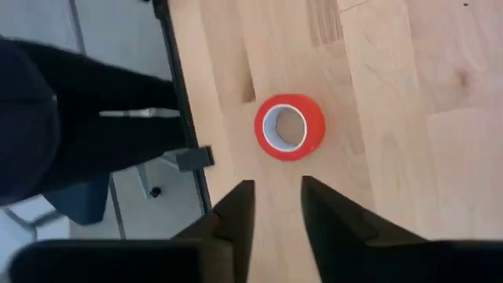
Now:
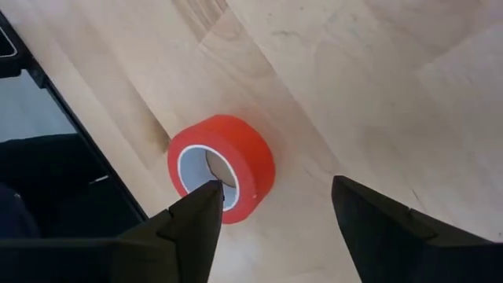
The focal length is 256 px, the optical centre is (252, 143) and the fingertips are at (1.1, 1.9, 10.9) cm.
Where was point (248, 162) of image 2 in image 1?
[316, 127]
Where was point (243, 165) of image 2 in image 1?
[313, 127]
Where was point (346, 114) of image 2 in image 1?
[381, 124]
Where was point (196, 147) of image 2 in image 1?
[287, 107]
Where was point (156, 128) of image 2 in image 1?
[247, 87]
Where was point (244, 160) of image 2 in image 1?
[315, 125]
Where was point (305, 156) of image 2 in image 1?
[346, 138]
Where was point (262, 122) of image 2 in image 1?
[329, 109]
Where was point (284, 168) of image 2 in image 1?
[330, 141]
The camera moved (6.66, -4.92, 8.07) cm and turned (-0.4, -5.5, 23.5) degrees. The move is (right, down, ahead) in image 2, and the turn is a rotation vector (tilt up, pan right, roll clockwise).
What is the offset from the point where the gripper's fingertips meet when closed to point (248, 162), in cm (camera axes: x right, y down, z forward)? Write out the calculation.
In image 1: (316, 127)
Lens distortion: small
Without the rotation = (316, 127) rotated by (0.4, 5.5, -23.5) degrees = (330, 95)
Disparity in x = 330 - 248 = 82 px
Pixels from centre = 330 - 252 = 78 px
Depth = (focal length · move right - pixels from centre · move ahead) / disparity = (256 · 6.66 - 78 · 8.07) / 82 = (1704.96 - 629.46) / 82 = 1075.5 / 82 = 13.1 cm
Right of the camera = (x - centre x) · depth / focal length = (248 - 252) · 13.1 / 256 = -0.2 cm
Down from the camera = (y - centre y) · depth / focal length = (162 - 143) · 13.1 / 256 = 1.0 cm
From the fingertips = (right, down, depth) - fingertips = (-0.2, 1.0, 13.1) - (1.1, 1.9, 10.9) = (-1.3, -0.9, 2.2) cm
Between the fingers? no
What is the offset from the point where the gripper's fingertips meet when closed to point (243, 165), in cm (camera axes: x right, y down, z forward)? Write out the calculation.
In image 1: (313, 127)
Lens distortion: small
Without the rotation = (313, 127) rotated by (0.4, 5.5, -23.5) degrees = (327, 96)
Disparity in x = 327 - 243 = 84 px
Pixels from centre = 327 - 252 = 75 px
Depth = (focal length · move right - pixels from centre · move ahead) / disparity = (256 · 6.66 - 75 · 8.07) / 84 = (1704.96 - 605.25) / 84 = 1099.71 / 84 = 13.1 cm
Right of the camera = (x - centre x) · depth / focal length = (243 - 252) · 13.1 / 256 = -0.5 cm
Down from the camera = (y - centre y) · depth / focal length = (165 - 143) · 13.1 / 256 = 1.1 cm
From the fingertips = (right, down, depth) - fingertips = (-0.5, 1.1, 13.1) - (1.1, 1.9, 10.9) = (-1.6, -0.8, 2.2) cm
Between the fingers? no
